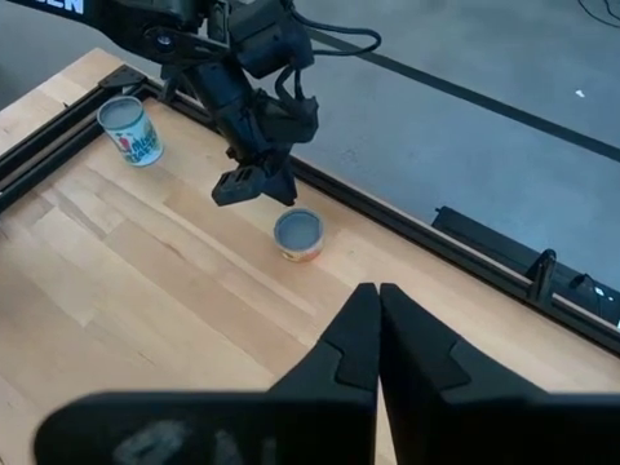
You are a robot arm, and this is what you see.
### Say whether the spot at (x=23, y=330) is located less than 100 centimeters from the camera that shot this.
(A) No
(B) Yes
B

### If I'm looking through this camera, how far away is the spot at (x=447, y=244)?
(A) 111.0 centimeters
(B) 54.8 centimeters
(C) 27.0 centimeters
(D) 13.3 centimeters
B

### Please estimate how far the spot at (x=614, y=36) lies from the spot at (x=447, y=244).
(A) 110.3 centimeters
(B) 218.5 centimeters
B

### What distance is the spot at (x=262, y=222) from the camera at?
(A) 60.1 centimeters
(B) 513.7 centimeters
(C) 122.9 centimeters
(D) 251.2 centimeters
A

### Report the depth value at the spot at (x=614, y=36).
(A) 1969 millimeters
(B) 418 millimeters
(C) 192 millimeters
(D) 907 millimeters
A

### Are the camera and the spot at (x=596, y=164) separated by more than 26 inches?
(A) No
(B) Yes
B

